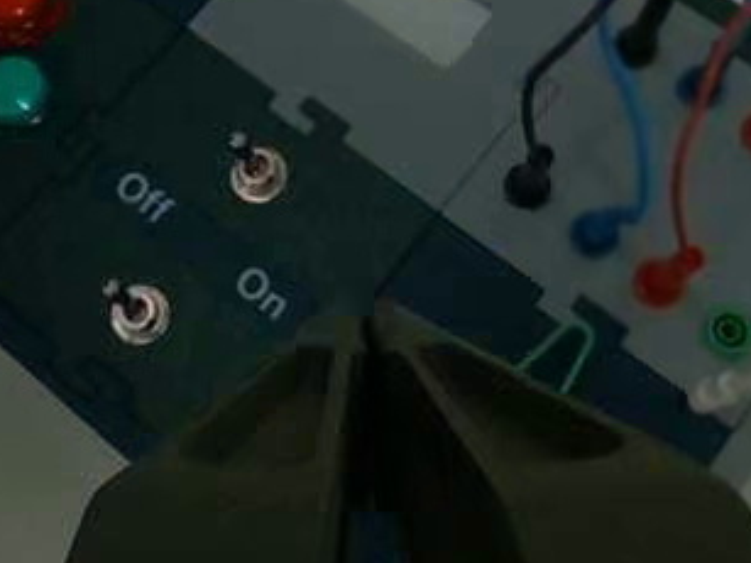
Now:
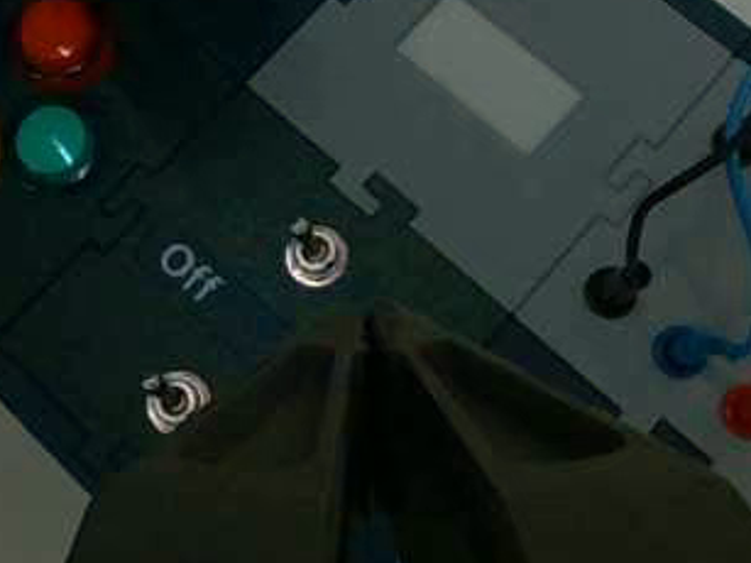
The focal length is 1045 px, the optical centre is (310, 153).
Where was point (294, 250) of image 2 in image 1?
[238, 169]
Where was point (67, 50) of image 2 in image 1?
[21, 8]
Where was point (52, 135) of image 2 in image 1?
[12, 84]
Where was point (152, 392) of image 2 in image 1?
[115, 302]
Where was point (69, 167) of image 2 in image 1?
[28, 111]
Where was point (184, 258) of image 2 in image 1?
[139, 185]
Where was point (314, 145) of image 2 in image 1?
[251, 76]
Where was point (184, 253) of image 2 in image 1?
[139, 180]
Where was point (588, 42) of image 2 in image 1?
out of view
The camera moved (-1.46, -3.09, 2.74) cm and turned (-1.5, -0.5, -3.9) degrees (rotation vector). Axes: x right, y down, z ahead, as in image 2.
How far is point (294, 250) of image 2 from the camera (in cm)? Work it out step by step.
In image 1: (238, 169)
Lens distortion: small
With the camera's turn undone = (238, 169) rotated by (1.5, 0.5, 3.9) degrees = (247, 137)
Parallax in y = 137 - 250 = -113 px
Pixels from centre = 137 - 153 = -16 px
Depth = (focal length * move down - pixels from centre * move ahead) / parallax = (1045 * (-3.09) - (-16) * 2.74) / (-113) = (-3229.05 - (-43.84)) / (-113) = -3185.21 / (-113) = 28.2 cm
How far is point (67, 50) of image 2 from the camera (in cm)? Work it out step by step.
In image 1: (21, 8)
Lens distortion: small
With the camera's turn undone = (21, 8) rotated by (1.5, 0.5, 3.9) degrees = (41, -39)
Parallax in y = -39 - 50 = -89 px
Pixels from centre = -39 - 153 = -192 px
Depth = (focal length * move down - pixels from centre * move ahead) / parallax = (1045 * (-3.09) - (-192) * 2.74) / (-89) = (-3229.05 - (-526.08)) / (-89) = -2702.97 / (-89) = 30.4 cm
